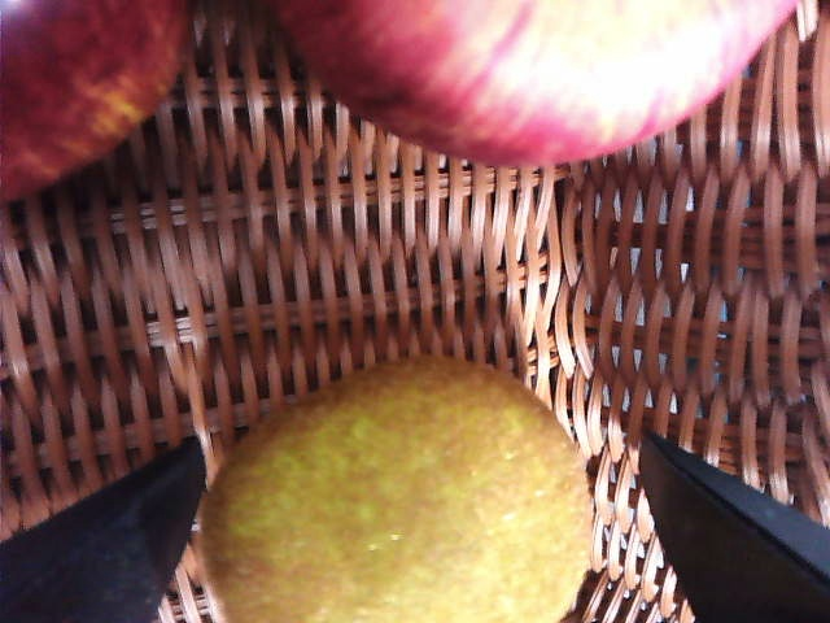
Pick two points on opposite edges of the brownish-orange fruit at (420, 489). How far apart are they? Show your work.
Actual size ~ 7.1 cm
Opposite edges: (209, 489), (588, 489)
Size in pixels = 588 - 209 = 379 px
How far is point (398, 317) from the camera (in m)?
0.133
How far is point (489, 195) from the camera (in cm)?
13.2
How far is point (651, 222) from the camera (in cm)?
11.8
